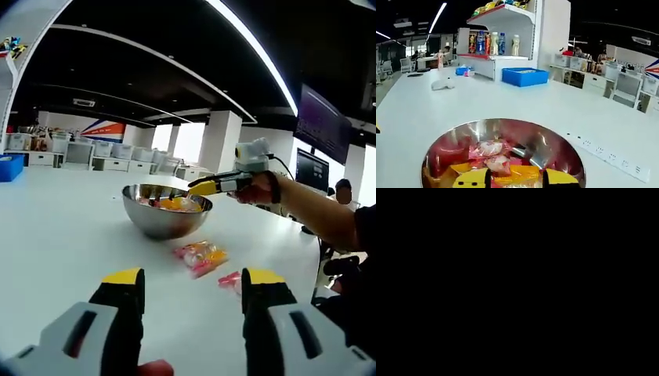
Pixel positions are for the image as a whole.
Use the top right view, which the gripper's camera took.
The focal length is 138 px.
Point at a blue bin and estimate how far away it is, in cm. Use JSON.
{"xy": [524, 76], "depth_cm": 79.1}
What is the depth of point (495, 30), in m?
1.216
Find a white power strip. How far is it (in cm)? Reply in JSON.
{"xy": [608, 159], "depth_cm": 26.1}
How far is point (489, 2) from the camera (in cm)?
94.2
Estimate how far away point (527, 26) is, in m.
0.967
